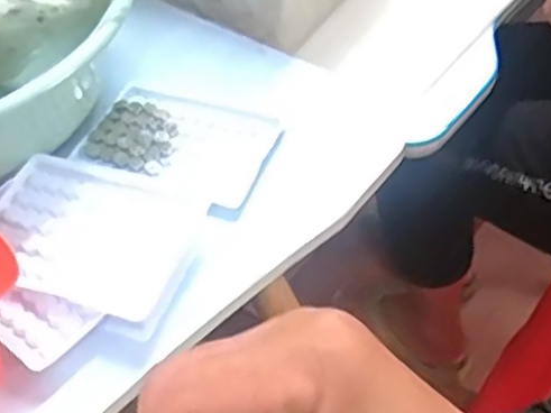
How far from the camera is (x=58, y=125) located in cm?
53.6

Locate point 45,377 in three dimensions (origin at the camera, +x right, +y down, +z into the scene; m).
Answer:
(-0.127, 0.094, 0.424)

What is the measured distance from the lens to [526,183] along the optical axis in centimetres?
77.9

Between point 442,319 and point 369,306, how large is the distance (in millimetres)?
134

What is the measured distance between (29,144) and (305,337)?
0.36 m

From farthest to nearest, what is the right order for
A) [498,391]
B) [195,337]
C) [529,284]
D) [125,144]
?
[529,284] → [498,391] → [125,144] → [195,337]

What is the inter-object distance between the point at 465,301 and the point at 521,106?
1.754 feet

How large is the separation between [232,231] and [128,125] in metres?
0.12

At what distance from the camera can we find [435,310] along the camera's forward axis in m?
1.21

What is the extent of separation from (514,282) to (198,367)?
1106 mm

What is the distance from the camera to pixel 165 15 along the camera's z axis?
63.3 centimetres

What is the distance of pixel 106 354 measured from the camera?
433mm

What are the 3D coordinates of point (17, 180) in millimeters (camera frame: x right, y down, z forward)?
(-169, -17, 503)

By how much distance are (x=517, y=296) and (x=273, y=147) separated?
0.84 meters

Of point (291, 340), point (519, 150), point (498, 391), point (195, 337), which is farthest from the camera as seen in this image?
point (498, 391)

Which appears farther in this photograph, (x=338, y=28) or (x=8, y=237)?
(x=338, y=28)

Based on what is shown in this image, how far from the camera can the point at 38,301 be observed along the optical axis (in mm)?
441

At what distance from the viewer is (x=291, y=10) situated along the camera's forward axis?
647 mm

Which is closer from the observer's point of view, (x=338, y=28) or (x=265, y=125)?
(x=265, y=125)

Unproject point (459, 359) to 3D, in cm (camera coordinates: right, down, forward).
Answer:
(29.9, 24.9, 123.5)

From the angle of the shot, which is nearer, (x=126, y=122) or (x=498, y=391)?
(x=126, y=122)

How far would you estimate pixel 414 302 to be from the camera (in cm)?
122.1

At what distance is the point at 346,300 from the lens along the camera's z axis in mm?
1291
